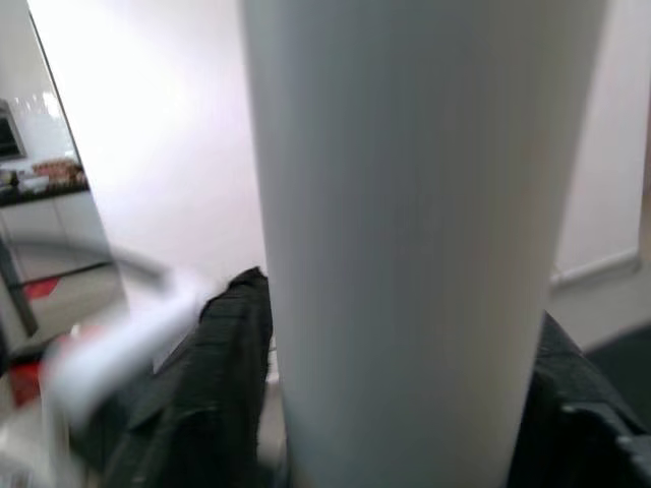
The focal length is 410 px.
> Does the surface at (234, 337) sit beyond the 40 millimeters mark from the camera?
Yes.
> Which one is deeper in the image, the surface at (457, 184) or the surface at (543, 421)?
surface at (543, 421)
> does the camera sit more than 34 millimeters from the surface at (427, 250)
Yes.
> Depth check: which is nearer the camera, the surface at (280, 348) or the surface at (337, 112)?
surface at (337, 112)
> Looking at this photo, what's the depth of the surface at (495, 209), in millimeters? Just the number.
41
